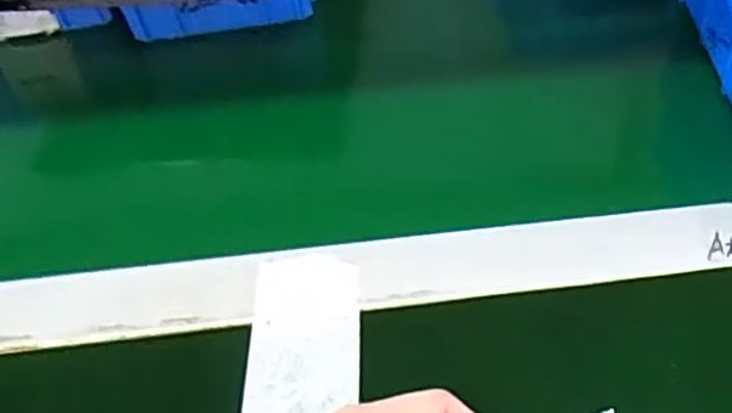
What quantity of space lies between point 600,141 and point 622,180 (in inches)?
1.43

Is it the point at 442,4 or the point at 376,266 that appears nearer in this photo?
the point at 376,266

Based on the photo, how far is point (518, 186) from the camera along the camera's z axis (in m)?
0.631

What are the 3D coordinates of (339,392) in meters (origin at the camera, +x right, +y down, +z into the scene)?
(-0.010, 0.084, 0.361)

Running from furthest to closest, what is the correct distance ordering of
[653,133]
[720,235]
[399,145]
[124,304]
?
1. [399,145]
2. [653,133]
3. [124,304]
4. [720,235]

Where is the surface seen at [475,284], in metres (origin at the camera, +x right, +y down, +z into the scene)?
(0.056, 0.040, 0.389)

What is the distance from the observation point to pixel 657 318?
352 millimetres

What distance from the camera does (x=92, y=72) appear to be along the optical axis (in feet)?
2.011

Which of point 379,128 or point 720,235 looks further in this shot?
point 379,128

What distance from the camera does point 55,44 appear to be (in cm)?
60.6

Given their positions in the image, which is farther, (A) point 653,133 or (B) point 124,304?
(A) point 653,133

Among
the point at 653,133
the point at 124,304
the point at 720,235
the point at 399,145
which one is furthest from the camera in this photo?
the point at 399,145

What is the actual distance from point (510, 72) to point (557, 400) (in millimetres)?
343

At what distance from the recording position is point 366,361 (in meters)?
0.370

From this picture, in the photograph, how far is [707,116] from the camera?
0.549 meters

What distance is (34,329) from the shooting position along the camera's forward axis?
1.376 feet

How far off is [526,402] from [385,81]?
34.8 centimetres

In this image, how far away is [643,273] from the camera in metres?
0.372

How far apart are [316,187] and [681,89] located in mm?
302

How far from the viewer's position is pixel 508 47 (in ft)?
2.005

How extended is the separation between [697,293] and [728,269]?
2.4 cm

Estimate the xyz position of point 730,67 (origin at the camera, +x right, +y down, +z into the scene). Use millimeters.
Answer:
(215, -82, 424)

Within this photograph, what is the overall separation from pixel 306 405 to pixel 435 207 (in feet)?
1.022
